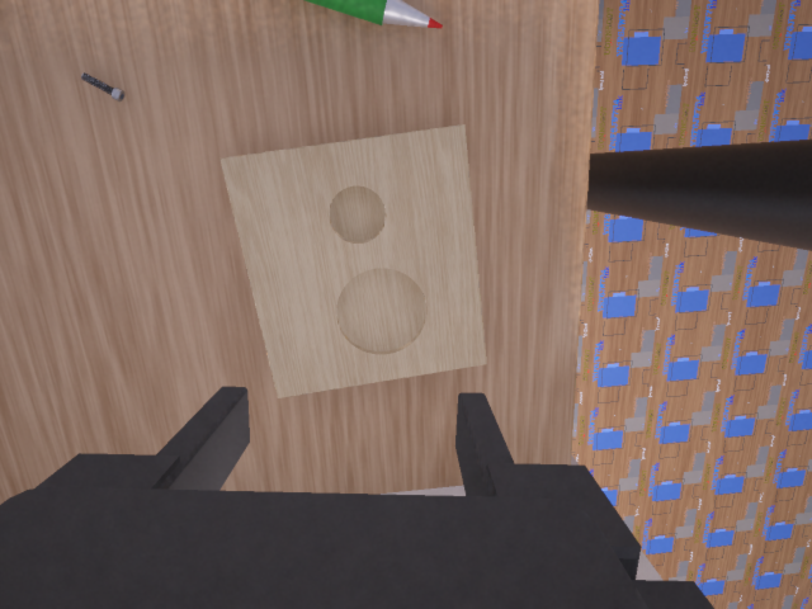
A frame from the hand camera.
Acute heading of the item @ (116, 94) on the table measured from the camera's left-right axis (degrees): 29
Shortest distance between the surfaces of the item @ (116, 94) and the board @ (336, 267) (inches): 2.2
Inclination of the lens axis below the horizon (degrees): 73
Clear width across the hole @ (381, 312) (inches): 2.1
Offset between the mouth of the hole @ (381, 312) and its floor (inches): 0.2
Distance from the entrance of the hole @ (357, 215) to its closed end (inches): 0.3
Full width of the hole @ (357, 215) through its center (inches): 1.2
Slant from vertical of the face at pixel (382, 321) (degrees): 90
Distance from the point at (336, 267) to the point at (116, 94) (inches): 5.5
